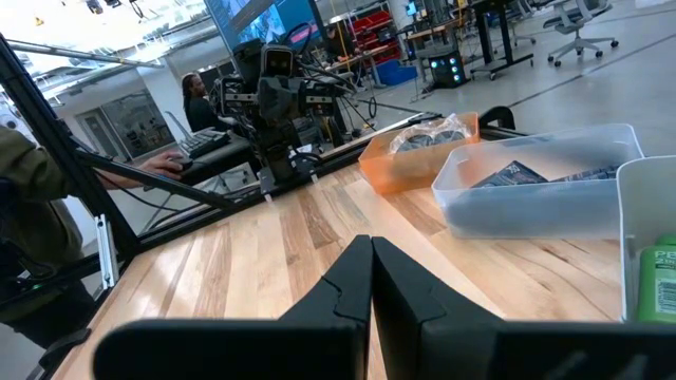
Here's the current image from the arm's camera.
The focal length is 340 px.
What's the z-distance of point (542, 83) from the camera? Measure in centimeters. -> About 370.4 cm
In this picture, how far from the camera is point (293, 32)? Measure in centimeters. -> About 103.2 cm
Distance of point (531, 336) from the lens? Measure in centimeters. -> About 3.5 cm
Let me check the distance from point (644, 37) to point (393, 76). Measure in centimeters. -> About 295.8 cm
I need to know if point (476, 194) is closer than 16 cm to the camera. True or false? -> False
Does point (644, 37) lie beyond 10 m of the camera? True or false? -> False
